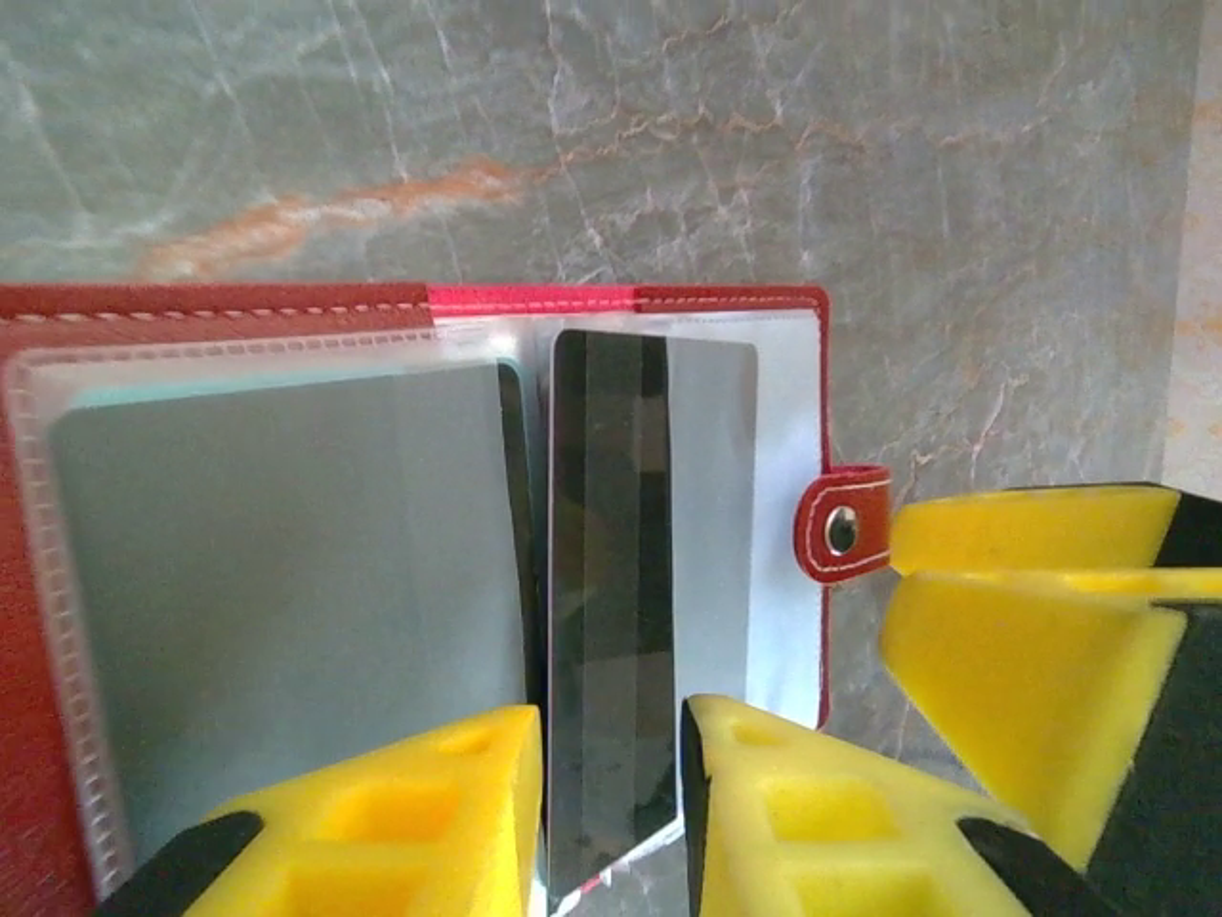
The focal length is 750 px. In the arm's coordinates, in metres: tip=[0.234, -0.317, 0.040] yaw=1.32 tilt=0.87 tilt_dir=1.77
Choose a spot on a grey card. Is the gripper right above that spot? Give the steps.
Grey card: pixel (650, 554)
Going straight down, the gripper lands at: (504, 691)
Error right in the image ≈ 0.027 m
Error up in the image ≈ 0.015 m
Image right, in the arm's axes = (cos(yaw), sin(yaw)) = (cos(1.32), sin(1.32)) = (0.248, 0.969)
Image up, in the arm's axes = (-sin(yaw), cos(yaw)) = (-0.969, 0.248)
Move = error right · image right + error up · image up = 0.027 · (0.248, 0.969) + 0.015 · (-0.969, 0.248) = (-0.008, 0.030) m
Goal = tip + move = (0.234, -0.317) + (-0.008, 0.030) = (0.226, -0.287) m
Distance to move = √((-0.008)² + 0.030²) = 0.031 m
Lined up (within 0.02 m)? 0.031 ≥ 0.02, so no
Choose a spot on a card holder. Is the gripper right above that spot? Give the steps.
Card holder: pixel (631, 306)
Going straight down, the gripper lands at: (504, 691)
Error right in the image ≈ 0.033 m
Error up in the image ≈ 0.056 m
Image right, in the arm's axes = (cos(yaw), sin(yaw)) = (cos(1.32), sin(1.32)) = (0.248, 0.969)
Image up, in the arm's axes = (-sin(yaw), cos(yaw)) = (-0.969, 0.248)
Move = error right · image right + error up · image up = 0.033 · (0.248, 0.969) + 0.056 · (-0.969, 0.248) = (-0.046, 0.046) m
Goal = tip + move = (0.234, -0.317) + (-0.046, 0.046) = (0.188, -0.271) m
Distance to move = √((-0.046)² + 0.046²) = 0.065 m
Lined up (within 0.02 m)? 0.065 ≥ 0.02, so no
